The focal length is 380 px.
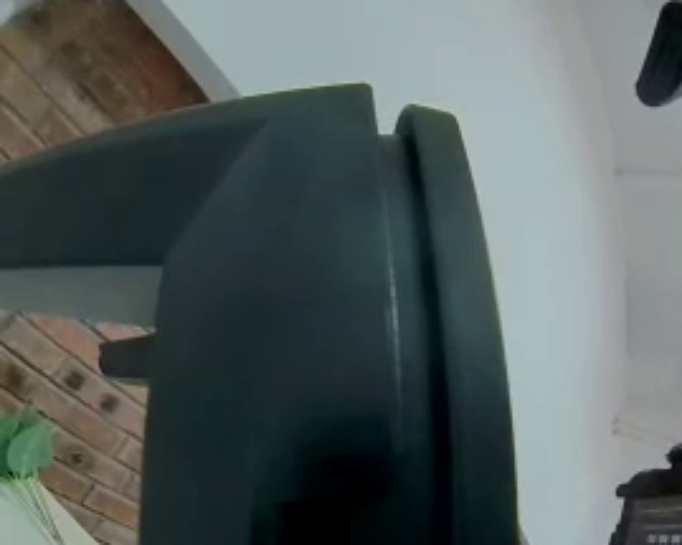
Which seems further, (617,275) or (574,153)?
(617,275)

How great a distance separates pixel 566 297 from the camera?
1.569 meters

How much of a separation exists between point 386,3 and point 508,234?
720 millimetres

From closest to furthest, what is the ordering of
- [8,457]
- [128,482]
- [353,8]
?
[8,457], [128,482], [353,8]

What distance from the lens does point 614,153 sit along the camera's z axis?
1.856 meters

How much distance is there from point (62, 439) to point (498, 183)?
4.036 ft

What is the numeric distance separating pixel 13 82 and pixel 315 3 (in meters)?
0.526

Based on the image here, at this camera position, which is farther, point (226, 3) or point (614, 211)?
point (614, 211)

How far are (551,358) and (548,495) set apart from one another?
1079mm

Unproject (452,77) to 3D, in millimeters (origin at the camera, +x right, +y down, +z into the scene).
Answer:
(272, -482, 913)

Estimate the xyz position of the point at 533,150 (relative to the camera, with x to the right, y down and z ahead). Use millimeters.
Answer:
(639, -422, 1238)

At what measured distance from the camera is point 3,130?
1.582ft

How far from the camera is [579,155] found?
153.7 cm

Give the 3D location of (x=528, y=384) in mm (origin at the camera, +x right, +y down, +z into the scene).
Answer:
(747, 413, 1393)

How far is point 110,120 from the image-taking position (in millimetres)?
591

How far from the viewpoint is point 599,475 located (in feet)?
9.607

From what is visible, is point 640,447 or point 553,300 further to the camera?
point 640,447

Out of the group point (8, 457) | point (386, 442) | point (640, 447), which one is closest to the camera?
point (386, 442)

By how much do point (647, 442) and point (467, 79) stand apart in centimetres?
357.4

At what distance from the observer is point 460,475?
59 millimetres

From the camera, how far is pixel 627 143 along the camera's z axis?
1775 millimetres

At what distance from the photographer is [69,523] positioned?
386mm

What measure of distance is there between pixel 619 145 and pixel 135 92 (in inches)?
86.51
